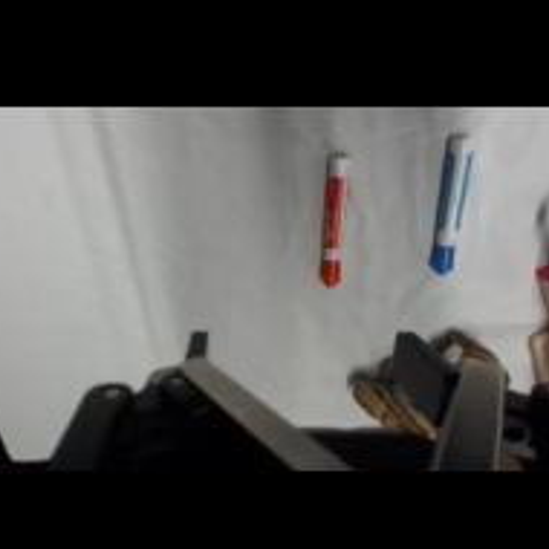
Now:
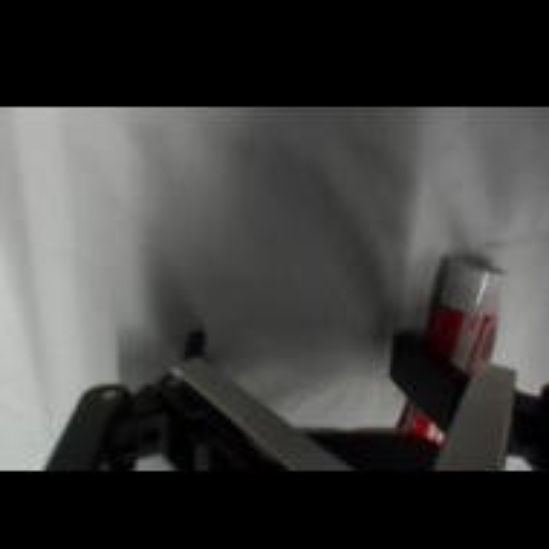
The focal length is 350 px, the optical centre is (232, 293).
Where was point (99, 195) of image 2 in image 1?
[204, 150]
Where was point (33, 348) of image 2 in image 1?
[180, 223]
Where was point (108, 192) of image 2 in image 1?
[207, 149]
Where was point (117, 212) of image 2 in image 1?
[211, 157]
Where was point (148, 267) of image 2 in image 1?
[226, 179]
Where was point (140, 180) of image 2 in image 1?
[219, 142]
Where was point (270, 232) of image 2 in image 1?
[275, 156]
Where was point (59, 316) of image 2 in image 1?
[190, 207]
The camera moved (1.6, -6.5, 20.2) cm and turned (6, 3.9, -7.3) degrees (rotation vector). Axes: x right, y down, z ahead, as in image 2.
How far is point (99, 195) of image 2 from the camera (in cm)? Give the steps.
In image 1: (204, 150)
Lens distortion: small
Without the rotation = (204, 150) rotated by (-6, -3.9, 7.3) degrees = (197, 187)
Disparity in x = 197 − 99 = 98 px
Pixels from centre = 197 − 232 = -35 px
Depth = (focal length × move right − pixels from centre × move ahead) ÷ disparity = (350 × 1.6 − (-35) × 20.2) ÷ 98 = (560 − (-707)) ÷ 98 = 1267 ÷ 98 = 12.9 cm
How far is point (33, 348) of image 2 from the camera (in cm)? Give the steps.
In image 1: (180, 223)
Lens distortion: small
Without the rotation = (180, 223) rotated by (-6, -3.9, 7.3) degrees = (163, 252)
Disparity in x = 163 − 33 = 130 px
Pixels from centre = 163 − 232 = -69 px
Depth = (focal length × move right − pixels from centre × move ahead) ÷ disparity = (350 × 1.6 − (-69) × 20.2) ÷ 130 = (560 − (-1393.8)) ÷ 130 = 1953.8 ÷ 130 = 15.0 cm
